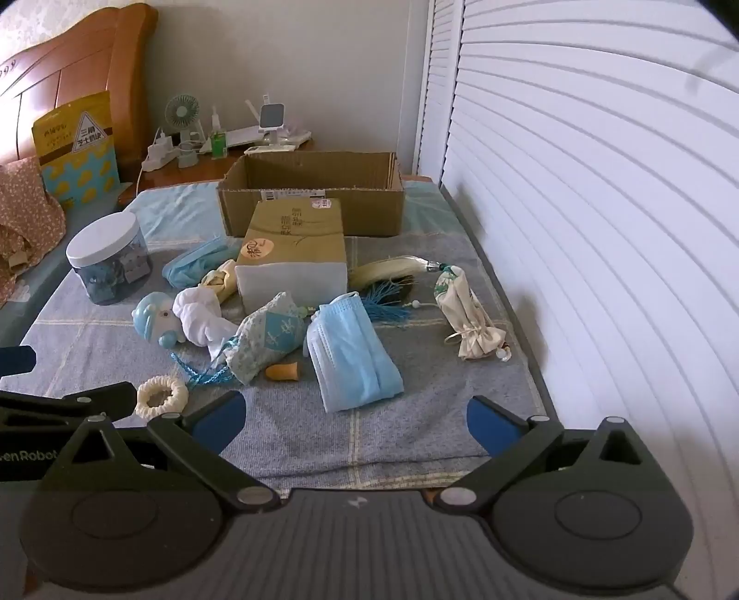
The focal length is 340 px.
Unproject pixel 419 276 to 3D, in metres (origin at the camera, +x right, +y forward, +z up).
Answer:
(0.066, 0.359, 0.043)

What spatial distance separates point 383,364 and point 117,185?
1.025 metres

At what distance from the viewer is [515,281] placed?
34.2 centimetres

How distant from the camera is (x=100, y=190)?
0.747m

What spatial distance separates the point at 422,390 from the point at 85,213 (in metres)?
0.949

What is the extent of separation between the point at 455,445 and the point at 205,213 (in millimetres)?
462

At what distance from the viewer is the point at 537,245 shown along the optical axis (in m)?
0.293

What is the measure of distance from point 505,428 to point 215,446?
0.093m

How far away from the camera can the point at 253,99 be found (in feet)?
2.970

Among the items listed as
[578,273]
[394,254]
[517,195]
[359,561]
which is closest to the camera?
[359,561]

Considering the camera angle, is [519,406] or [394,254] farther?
[394,254]

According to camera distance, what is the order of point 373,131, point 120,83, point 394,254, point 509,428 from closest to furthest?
point 509,428
point 394,254
point 120,83
point 373,131

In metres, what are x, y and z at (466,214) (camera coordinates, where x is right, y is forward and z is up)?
(0.166, 0.490, 0.156)

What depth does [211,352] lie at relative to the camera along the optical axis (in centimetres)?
26.9

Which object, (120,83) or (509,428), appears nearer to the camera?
(509,428)

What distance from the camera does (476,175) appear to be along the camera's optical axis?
0.441 m

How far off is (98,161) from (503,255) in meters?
1.039

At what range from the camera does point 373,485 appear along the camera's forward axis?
0.202m

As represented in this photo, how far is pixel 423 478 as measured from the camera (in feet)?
0.671

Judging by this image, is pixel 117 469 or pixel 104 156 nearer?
pixel 117 469

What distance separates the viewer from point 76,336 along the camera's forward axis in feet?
0.938

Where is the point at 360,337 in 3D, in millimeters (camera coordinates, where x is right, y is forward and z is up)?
(2, 255, -15)

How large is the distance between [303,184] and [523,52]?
36.8 centimetres
